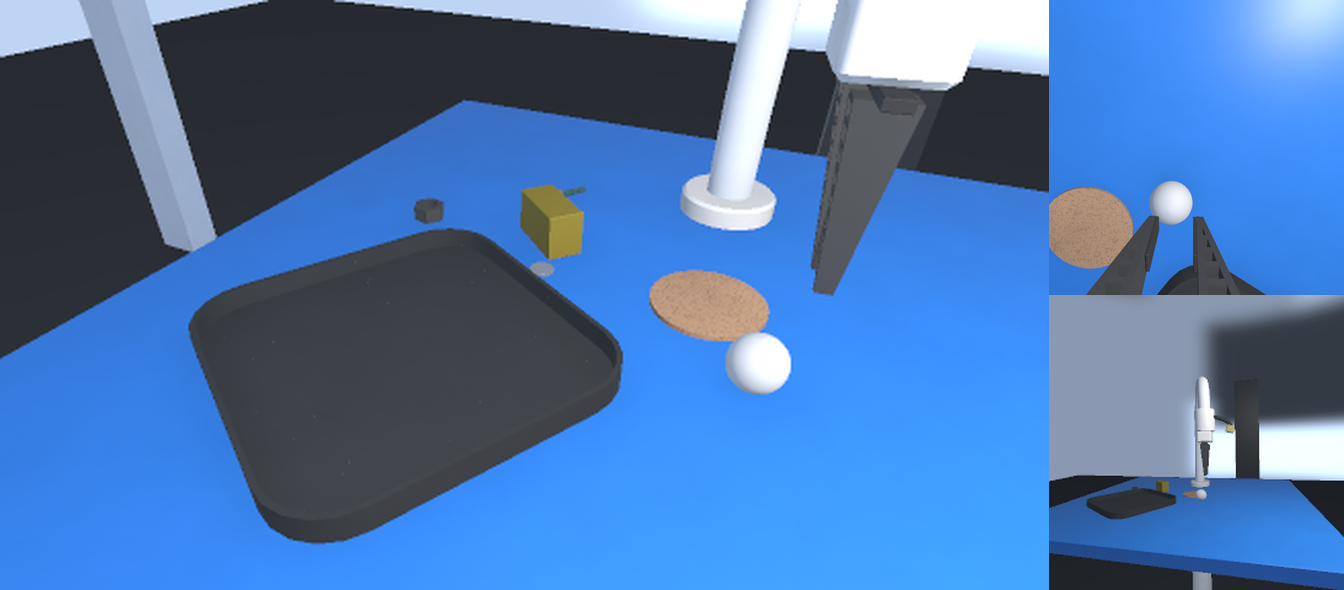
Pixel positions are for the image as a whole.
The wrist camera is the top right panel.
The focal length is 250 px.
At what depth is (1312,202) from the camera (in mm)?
262

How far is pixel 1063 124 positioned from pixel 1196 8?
0.159m

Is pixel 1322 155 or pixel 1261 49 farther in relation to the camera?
pixel 1322 155

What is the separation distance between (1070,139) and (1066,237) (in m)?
0.102

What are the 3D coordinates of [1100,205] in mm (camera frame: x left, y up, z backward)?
(95, -58, -243)

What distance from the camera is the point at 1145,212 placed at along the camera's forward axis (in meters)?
0.252

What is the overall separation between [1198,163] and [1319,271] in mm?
186

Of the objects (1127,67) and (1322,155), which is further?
(1322,155)

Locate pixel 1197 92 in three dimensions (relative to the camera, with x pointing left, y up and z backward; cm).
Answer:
(-0.1, 5.1, -22.9)

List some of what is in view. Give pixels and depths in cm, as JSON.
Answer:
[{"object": "ball", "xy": [1171, 202], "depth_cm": 21.1}, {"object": "coaster", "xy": [1087, 227], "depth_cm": 24.7}]

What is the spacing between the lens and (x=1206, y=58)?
0.732 ft

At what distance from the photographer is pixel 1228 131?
0.239 m

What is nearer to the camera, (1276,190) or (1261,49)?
(1261,49)

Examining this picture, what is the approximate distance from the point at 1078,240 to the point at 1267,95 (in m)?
0.237

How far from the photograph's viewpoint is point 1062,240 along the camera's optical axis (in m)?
0.249

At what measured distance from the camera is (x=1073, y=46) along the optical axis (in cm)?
21.3

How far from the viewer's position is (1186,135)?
23.7 centimetres

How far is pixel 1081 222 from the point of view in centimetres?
24.6
